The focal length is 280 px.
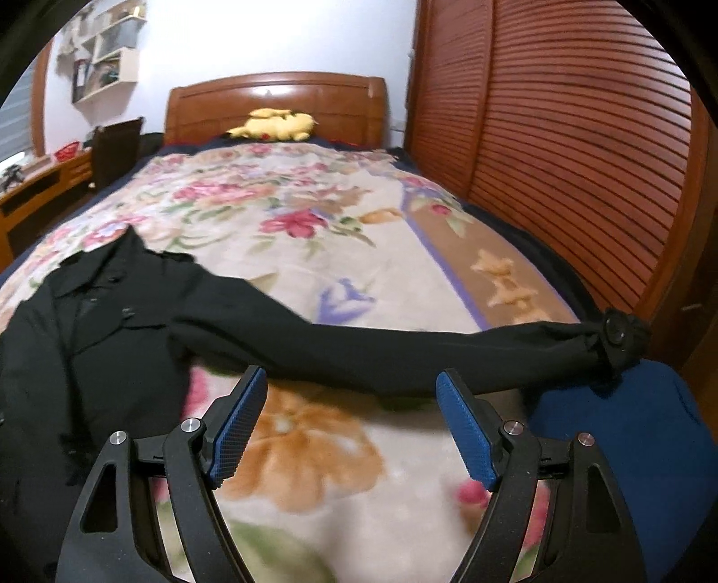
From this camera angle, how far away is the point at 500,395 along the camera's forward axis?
0.229 m

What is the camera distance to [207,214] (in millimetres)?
569

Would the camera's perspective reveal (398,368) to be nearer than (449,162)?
Yes

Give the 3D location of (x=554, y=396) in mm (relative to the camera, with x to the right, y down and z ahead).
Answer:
(160, 78, 163)

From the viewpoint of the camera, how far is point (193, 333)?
24.2cm

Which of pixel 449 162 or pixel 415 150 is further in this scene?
pixel 415 150

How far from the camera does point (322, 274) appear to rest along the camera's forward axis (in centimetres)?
39.5

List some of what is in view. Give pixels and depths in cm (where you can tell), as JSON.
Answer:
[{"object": "blue cushion", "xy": [628, 448]}, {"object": "sleeve", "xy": [359, 345], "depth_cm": 22.0}]

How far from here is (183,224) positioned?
525mm

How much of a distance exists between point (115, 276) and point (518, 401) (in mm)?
587

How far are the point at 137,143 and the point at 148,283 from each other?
57.85 inches

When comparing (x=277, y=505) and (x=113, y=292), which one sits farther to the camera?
(x=113, y=292)

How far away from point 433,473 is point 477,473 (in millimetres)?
147

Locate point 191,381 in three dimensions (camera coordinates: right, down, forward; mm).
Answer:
(-156, 83, 229)

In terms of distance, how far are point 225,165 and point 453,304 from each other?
1.200m

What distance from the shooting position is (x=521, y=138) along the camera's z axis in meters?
0.505

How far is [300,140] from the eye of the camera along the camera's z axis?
1317 millimetres

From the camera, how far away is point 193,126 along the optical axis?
131.6 cm
